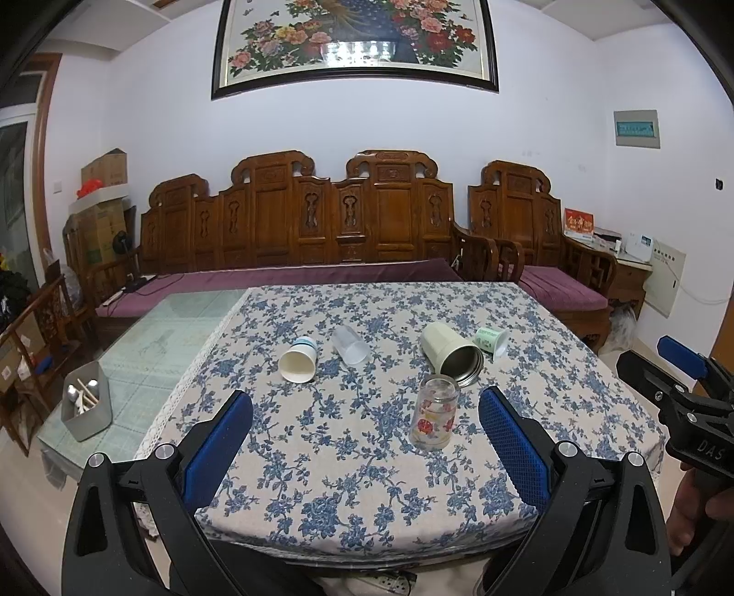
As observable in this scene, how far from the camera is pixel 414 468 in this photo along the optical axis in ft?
1.14

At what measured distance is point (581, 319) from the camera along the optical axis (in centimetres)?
109.0

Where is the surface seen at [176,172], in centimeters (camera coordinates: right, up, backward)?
(-128.2, 94.0, -141.3)

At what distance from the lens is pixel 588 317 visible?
108.8 centimetres

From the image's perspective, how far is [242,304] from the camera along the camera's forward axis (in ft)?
2.71

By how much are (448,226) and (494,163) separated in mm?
524

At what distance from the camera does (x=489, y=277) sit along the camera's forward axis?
1.04 m

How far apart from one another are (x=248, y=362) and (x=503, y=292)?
81.7 cm

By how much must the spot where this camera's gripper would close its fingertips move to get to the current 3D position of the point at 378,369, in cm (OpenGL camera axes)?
(2.4, -7.9, -42.2)

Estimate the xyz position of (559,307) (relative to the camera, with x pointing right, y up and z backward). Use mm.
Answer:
(874, 20, -1062)

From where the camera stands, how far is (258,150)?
4.619 feet

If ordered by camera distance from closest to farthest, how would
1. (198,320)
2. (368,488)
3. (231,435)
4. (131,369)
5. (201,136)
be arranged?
(231,435) < (368,488) < (131,369) < (198,320) < (201,136)

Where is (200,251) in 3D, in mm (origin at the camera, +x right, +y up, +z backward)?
(-1063, 382, -1548)

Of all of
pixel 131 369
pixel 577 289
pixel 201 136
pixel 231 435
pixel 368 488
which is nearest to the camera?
pixel 231 435

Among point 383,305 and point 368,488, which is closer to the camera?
point 368,488

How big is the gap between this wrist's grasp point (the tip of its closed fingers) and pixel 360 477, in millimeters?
278

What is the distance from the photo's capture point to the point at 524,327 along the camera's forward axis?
0.68 metres

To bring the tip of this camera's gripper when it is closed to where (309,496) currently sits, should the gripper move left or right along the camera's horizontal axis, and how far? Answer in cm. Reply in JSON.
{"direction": "left", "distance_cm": 7.5}

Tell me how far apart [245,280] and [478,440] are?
1.31m

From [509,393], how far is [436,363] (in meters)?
0.16

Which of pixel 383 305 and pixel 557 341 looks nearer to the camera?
pixel 557 341

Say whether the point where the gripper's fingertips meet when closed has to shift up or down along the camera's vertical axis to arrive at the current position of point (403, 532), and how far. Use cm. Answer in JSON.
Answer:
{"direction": "down", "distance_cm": 22.7}

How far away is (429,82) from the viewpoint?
1246mm

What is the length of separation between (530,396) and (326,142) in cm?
158.7

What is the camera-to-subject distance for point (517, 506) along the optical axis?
26.5 cm

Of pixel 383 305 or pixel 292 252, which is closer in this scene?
pixel 383 305

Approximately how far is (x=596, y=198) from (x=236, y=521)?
97.92 inches
